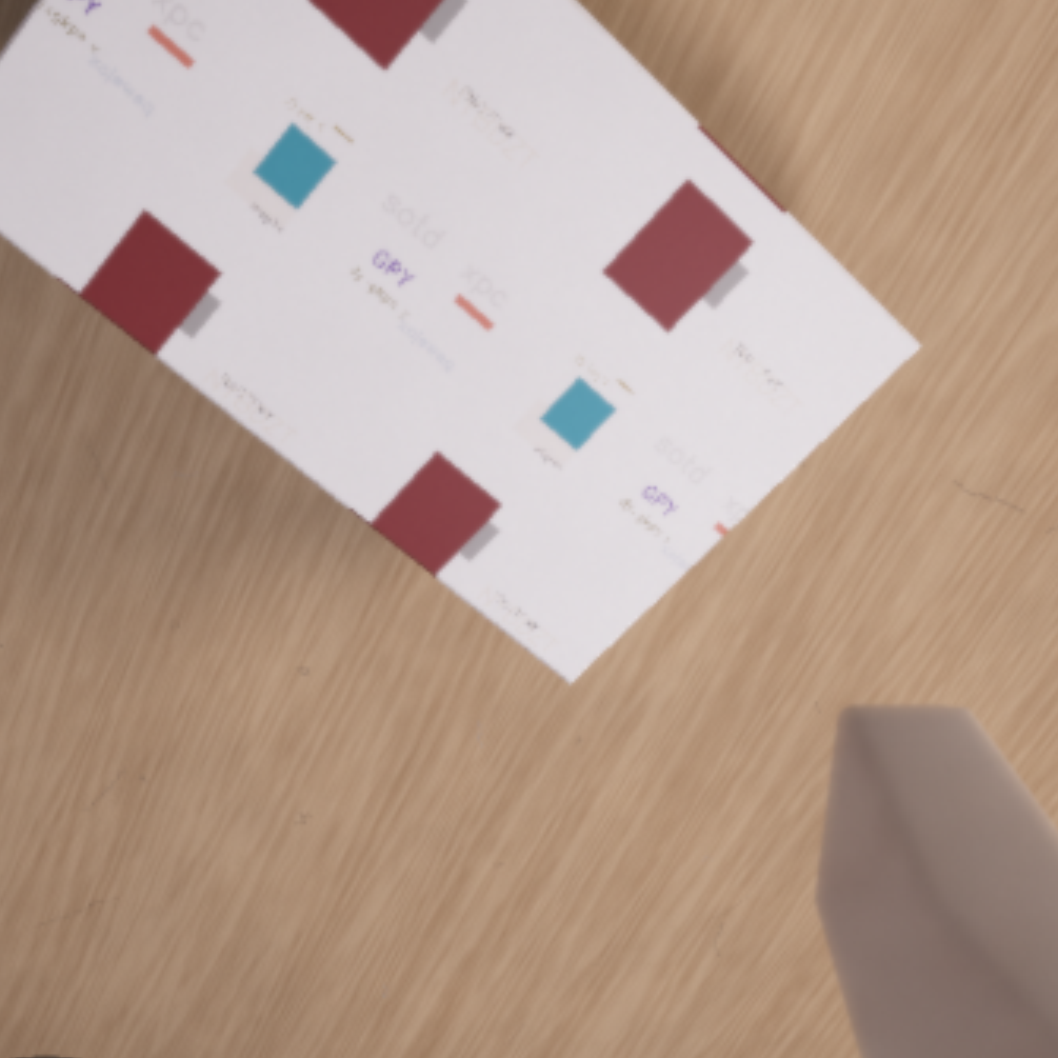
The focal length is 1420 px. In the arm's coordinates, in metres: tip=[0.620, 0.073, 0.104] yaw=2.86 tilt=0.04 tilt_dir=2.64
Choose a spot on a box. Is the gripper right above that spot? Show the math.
Box: at (418, 228)
Where the gripper would land: (434, 262)
Offset right in the image ≈ -0.003 m
Offset up in the image ≈ 0.005 m
Image right, in the arm's axes = (cos(yaw), sin(yaw)) = (cos(2.86), sin(2.86)) = (-0.961, 0.278)
Image up, in the arm's axes = (-sin(yaw), cos(yaw)) = (-0.278, -0.961)
Move = offset right × image right + offset up × image up = -0.003 × (-0.961, 0.278) + 0.005 × (-0.278, -0.961) = (0.001, -0.006) m
Goal = tip + move = (0.620, 0.073) + (0.001, -0.006) = (0.621, 0.067) m
Distance to move = √(0.001² + (-0.006)²) = 0.006 m
Lined up (within 0.02 m)? 0.006 < 0.02, so yes
